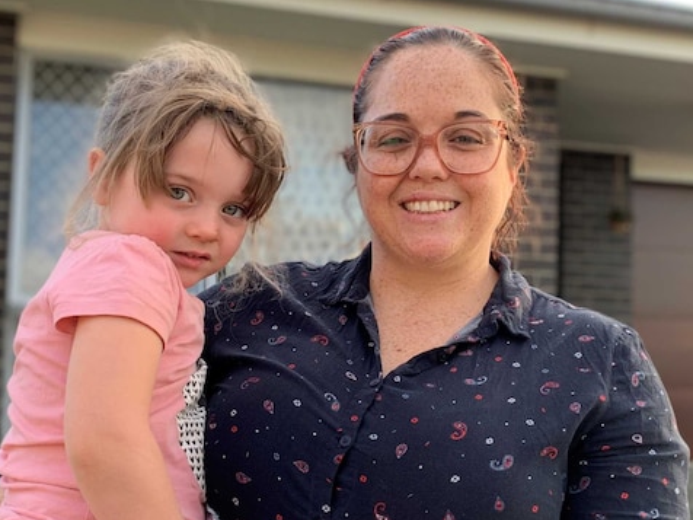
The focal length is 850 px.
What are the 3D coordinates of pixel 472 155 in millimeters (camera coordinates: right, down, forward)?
(200, -166, 1354)

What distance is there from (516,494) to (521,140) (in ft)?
2.00

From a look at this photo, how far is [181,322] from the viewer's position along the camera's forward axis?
3.99 ft

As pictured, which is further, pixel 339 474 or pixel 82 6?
pixel 82 6

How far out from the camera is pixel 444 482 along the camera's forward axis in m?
1.16

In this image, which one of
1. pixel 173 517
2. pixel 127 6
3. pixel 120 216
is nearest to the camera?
pixel 173 517

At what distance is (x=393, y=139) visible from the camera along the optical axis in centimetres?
138

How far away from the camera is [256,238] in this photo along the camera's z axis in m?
1.60

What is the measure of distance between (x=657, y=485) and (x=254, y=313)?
691mm

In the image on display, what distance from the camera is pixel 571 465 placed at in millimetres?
1219

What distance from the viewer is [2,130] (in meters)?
4.53

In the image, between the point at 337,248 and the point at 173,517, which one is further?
the point at 337,248

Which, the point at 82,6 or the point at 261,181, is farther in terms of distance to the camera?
the point at 82,6

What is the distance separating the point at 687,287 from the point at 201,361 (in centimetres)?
738

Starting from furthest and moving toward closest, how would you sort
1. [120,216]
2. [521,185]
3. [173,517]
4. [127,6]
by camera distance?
[127,6] → [521,185] → [120,216] → [173,517]

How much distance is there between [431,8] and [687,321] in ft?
15.7

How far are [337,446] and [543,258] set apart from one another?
4338 mm

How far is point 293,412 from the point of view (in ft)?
4.18

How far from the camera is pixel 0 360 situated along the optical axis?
177 inches

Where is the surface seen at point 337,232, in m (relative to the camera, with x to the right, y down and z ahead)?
(-0.06, -0.16, 5.03)

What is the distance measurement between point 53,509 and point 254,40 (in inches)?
163

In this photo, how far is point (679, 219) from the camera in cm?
803

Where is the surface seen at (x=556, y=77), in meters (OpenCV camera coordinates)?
(1.35, -1.16, 5.48)
